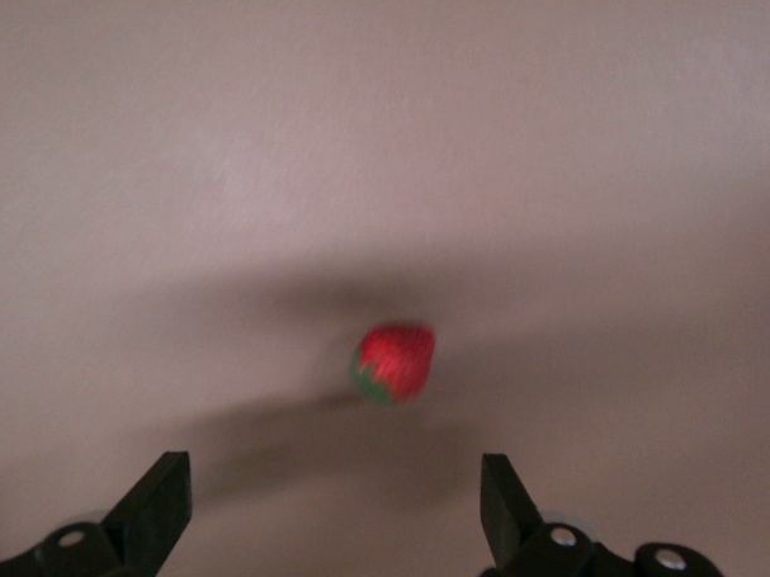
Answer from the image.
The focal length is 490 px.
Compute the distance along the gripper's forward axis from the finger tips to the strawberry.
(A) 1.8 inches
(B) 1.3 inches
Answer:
B
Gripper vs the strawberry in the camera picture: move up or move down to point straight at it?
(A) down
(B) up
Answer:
B
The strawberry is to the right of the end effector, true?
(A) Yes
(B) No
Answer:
A
